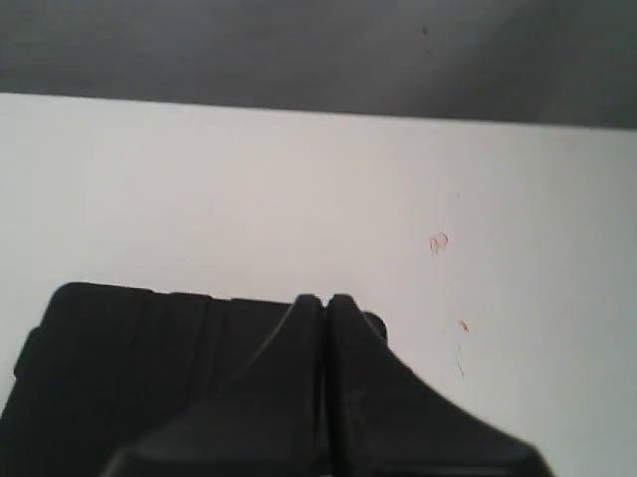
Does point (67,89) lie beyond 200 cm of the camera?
no

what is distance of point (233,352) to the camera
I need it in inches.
11.3 in

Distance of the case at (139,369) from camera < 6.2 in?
no

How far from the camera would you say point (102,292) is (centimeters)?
30.5 cm

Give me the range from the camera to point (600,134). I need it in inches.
18.2 in

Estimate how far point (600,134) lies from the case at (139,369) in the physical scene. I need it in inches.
17.3 in

